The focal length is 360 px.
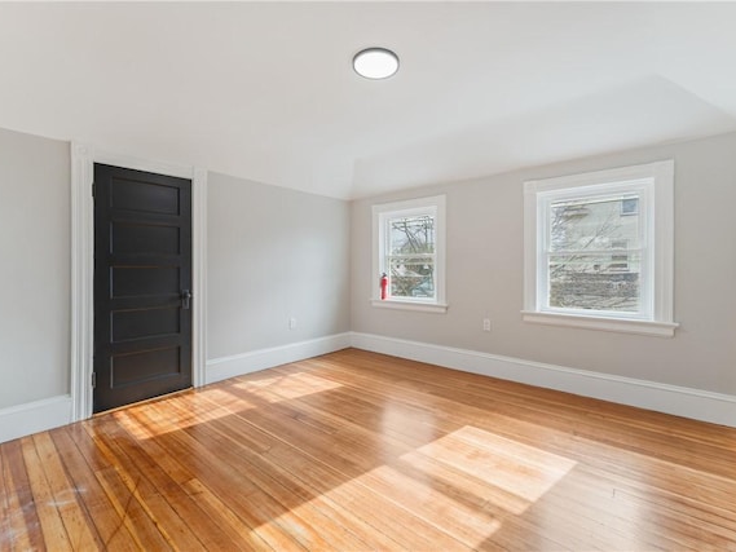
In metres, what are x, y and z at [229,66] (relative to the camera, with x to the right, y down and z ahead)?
(-0.91, -1.39, 2.38)

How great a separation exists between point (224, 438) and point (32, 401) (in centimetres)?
145

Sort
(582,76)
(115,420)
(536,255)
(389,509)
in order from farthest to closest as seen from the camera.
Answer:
(536,255), (115,420), (582,76), (389,509)

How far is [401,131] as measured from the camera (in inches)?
132

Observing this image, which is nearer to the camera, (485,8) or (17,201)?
(485,8)

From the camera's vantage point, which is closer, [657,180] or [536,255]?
[657,180]

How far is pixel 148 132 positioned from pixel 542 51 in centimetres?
297

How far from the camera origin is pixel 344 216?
508 centimetres

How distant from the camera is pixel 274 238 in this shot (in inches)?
166

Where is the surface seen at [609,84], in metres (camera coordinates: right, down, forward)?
(1.64, -1.30, 2.39)

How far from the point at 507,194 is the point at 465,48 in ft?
5.99

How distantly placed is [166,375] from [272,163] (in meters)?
2.35

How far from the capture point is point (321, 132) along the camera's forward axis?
341cm

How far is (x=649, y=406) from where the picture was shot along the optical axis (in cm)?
286

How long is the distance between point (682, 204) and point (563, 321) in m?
1.30

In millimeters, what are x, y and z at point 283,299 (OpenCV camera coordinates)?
(-1009, 280, 4323)

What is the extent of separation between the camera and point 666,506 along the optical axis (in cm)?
172

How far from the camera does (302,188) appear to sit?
4412 millimetres

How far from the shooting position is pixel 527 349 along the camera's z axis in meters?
3.56

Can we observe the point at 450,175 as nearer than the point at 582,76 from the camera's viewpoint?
No

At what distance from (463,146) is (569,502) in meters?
2.97

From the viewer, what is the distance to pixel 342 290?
200 inches

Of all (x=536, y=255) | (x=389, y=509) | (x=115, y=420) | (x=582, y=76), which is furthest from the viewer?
(x=536, y=255)
